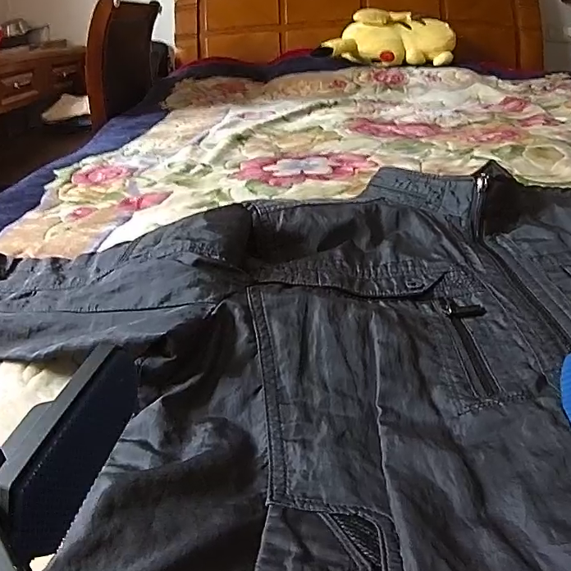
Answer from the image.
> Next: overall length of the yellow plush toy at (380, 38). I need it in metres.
roughly 0.389m
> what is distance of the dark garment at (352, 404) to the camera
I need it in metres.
roughly 0.256m
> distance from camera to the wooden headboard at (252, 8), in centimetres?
roughly 179.4cm
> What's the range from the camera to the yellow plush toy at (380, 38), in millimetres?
roughly 1662mm
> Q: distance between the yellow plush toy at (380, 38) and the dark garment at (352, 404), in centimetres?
roughly 157.1cm
